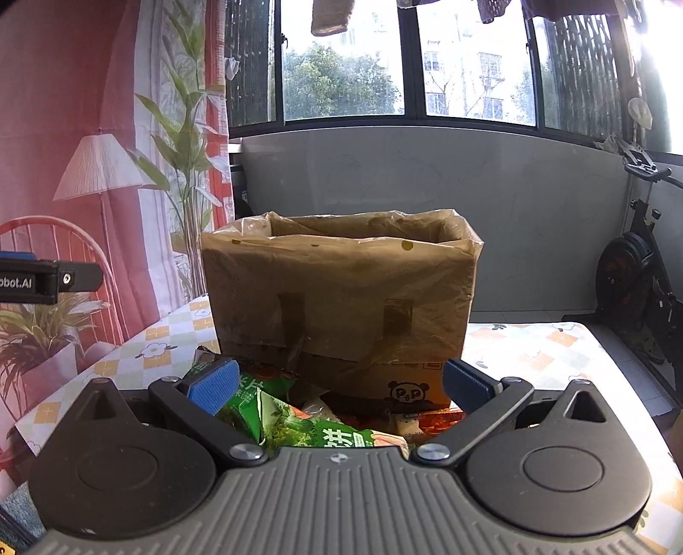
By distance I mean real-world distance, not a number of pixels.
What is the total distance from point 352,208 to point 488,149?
76.7cm

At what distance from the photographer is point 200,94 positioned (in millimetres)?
726

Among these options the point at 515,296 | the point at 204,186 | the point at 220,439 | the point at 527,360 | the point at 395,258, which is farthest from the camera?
the point at 515,296

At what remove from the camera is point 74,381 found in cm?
40.5

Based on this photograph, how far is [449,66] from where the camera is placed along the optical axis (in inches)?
53.58

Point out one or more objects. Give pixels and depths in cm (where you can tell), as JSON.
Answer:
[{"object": "cardboard box", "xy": [341, 299], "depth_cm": 31.6}, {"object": "table", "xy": [555, 354], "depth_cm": 44.7}, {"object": "exercise bike", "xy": [636, 273]}]

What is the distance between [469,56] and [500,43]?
236 millimetres

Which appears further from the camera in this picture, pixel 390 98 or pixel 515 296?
pixel 515 296

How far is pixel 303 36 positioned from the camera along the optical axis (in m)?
1.39

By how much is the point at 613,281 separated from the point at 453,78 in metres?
1.37

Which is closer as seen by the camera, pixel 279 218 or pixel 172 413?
pixel 172 413

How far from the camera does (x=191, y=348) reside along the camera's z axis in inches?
21.19

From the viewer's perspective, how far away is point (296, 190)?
158.9 cm

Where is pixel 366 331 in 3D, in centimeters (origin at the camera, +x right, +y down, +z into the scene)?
(2.8, 4.9, 32.2)

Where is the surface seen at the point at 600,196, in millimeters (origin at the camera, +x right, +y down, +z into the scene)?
(1483, -490, 1309)

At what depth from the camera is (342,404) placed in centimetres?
36.7

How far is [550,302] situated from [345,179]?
1361 millimetres

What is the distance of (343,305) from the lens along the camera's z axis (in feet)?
1.04
